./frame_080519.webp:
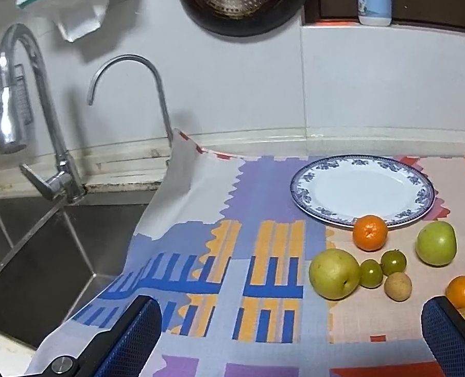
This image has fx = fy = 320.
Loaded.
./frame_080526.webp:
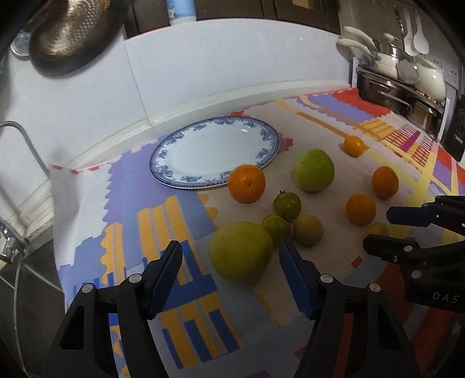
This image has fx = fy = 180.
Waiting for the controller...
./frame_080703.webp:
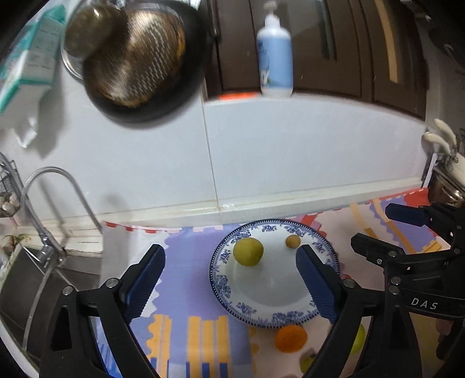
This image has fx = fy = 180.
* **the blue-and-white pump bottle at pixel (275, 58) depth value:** 8 inches
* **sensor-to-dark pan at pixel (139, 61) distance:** 6 inches
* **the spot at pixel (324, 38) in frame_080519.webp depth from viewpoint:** 19 inches
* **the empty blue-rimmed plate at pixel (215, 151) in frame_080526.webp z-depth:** 11 inches
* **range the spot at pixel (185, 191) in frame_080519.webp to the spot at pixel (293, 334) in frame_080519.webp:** 13 inches
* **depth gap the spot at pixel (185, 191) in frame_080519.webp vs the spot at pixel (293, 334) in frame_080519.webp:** 11 inches
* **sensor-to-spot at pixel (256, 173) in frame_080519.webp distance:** 22 inches
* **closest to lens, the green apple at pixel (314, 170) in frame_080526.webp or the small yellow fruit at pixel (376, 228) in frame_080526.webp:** The small yellow fruit
